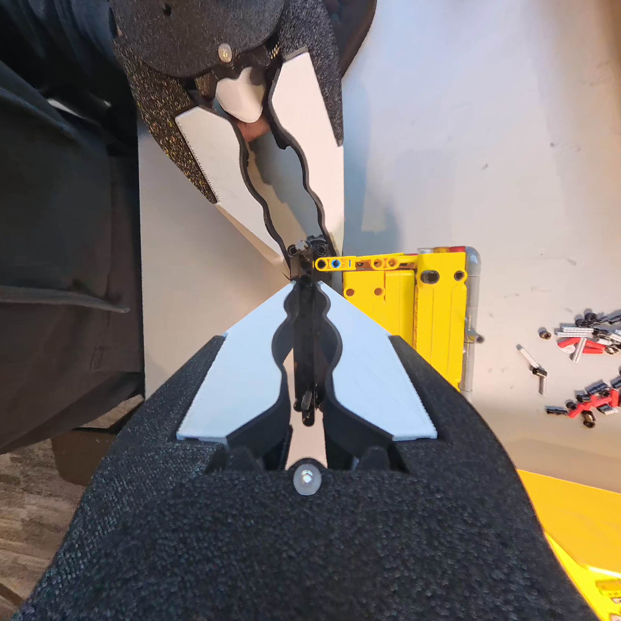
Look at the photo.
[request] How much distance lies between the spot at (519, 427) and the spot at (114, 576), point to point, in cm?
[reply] Around 33.1 cm, point to point.
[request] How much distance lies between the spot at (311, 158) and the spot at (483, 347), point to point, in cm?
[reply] Around 22.9 cm, point to point.
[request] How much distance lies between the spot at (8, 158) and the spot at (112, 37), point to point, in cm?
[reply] Around 10.6 cm, point to point.
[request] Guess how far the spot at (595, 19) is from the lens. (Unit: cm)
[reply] Depth: 19.3 cm.
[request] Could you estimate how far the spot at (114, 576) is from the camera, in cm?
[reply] Looks like 4.0 cm.
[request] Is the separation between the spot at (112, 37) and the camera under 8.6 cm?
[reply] no
